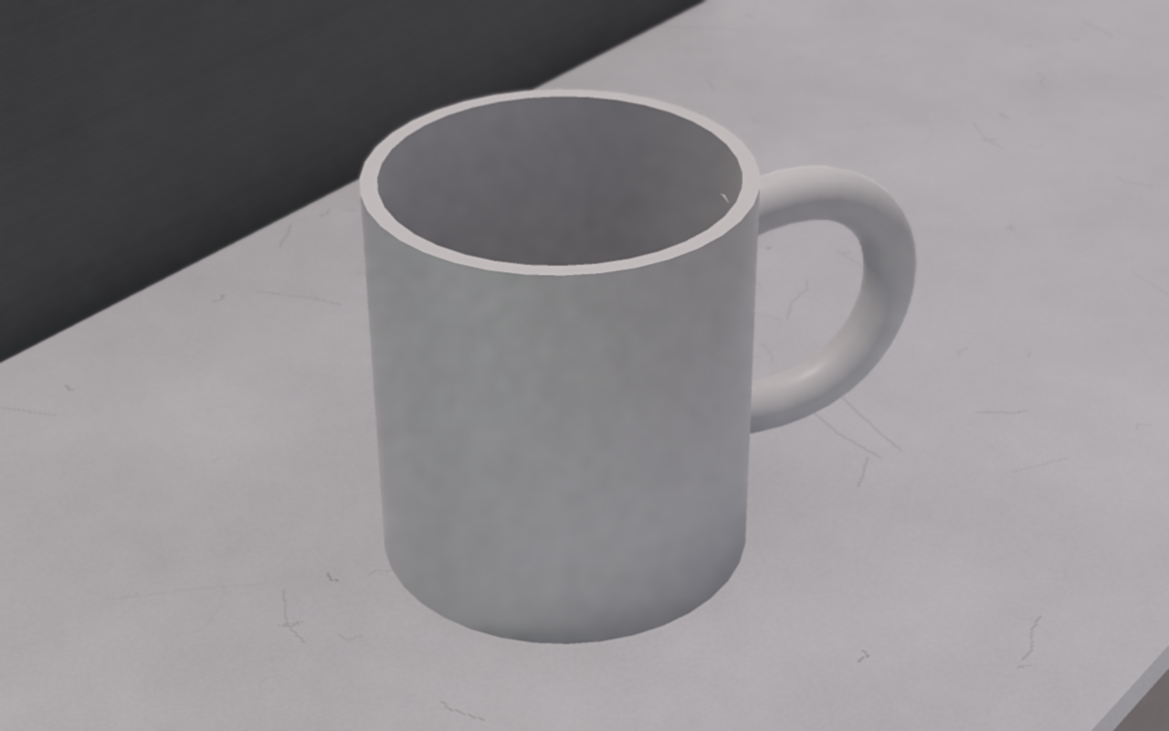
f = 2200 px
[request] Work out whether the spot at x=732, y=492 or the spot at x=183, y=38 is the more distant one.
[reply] spot at x=183, y=38
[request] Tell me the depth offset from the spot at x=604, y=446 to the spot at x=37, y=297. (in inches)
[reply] 4.1
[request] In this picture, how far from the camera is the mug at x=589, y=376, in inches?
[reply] 14.2
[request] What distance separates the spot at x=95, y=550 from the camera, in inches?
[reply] 16.3
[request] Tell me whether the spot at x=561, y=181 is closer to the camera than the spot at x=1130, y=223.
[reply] yes
